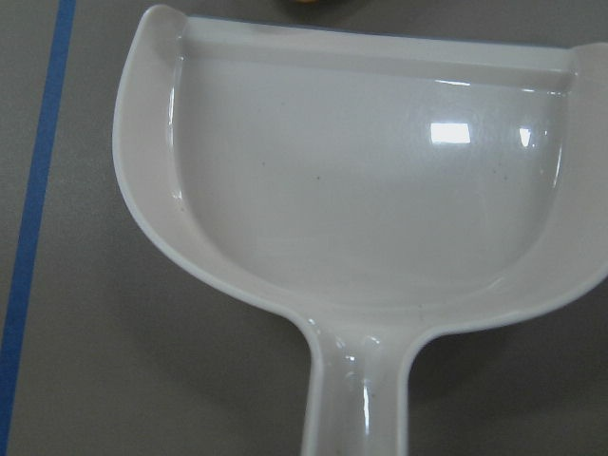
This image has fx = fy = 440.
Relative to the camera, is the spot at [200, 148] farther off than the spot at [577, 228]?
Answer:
Yes
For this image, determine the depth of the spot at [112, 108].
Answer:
240 millimetres
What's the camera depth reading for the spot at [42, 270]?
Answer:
218 millimetres
